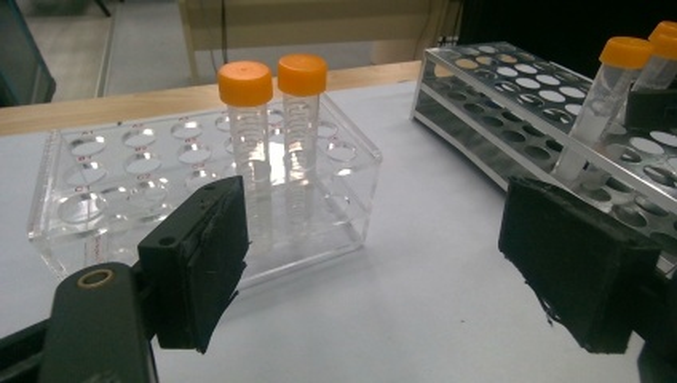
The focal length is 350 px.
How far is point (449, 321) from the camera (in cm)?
19.4
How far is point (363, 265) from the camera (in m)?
0.219
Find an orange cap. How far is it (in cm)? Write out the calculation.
Location: (245, 77)
Edges: (219, 83), (270, 83)
Size in the image = 270 - 219 = 51 px
True size ~ 1.9 cm
Depth = focal length * true size / size in the image = 350 * 1.9 / 51 = 13.0 cm
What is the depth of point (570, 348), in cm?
18.7
